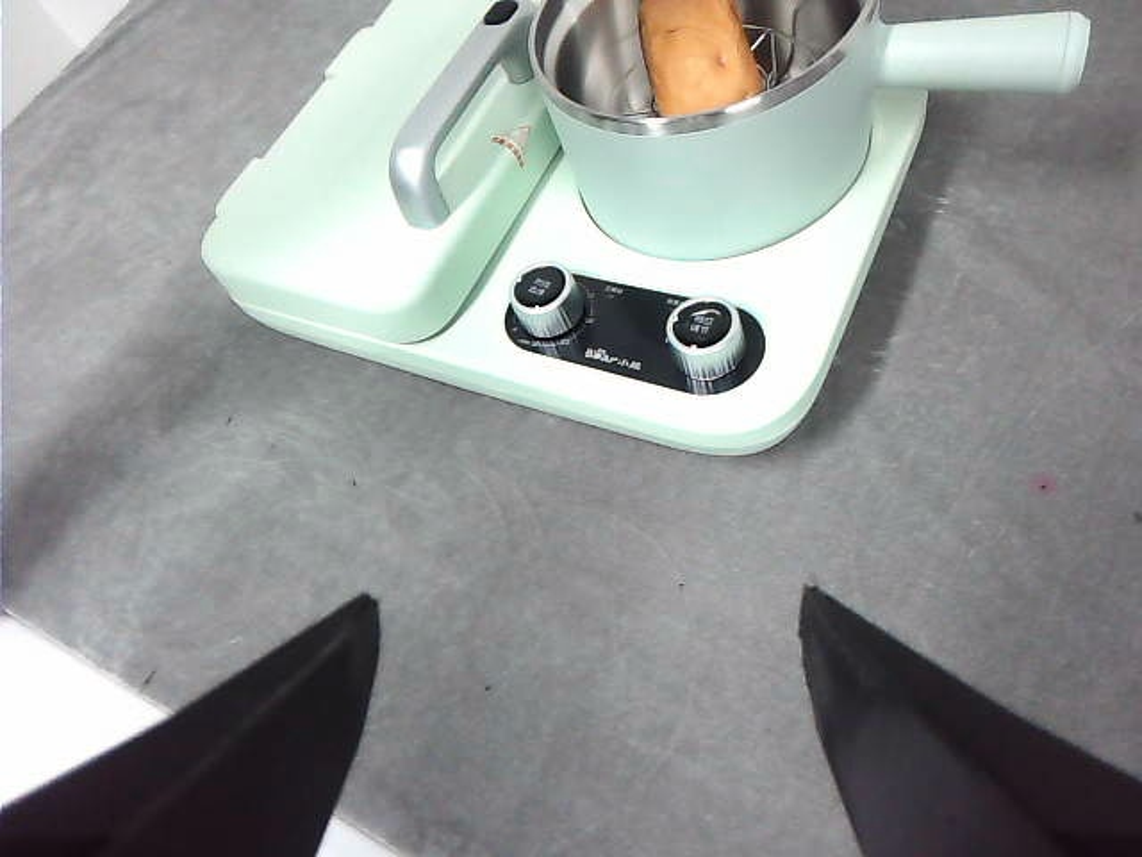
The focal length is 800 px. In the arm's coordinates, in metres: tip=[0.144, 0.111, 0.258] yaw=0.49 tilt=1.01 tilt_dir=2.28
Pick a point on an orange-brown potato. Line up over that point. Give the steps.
Orange-brown potato: pixel (700, 54)
Spot straight below the gripper: (782, 841)
Gap right in the image ≈ 0.018 m, ignoring height (the point only appears left of the landing spot because of the viewpoint)
Gap up in the image ≈ 0.294 m
Image right, in the arm's axes = (cos(yaw), sin(yaw)) = (cos(0.49), sin(0.49)) = (0.882, 0.471)
Image up, in the arm's axes = (-sin(yaw), cos(yaw)) = (-0.471, 0.882)
Move = gap right × image right + gap up × image up = 0.018 × (0.882, 0.471) + 0.294 × (-0.471, 0.882) = (-0.123, 0.268) m
New position = tip + move = (0.144, 0.111) + (-0.123, 0.268) = (0.021, 0.379) m
Length of the move = √((-0.123)² + 0.268²) = 0.295 m
Already lined up (within 0.02 m)? 0.295 ≥ 0.02, so no
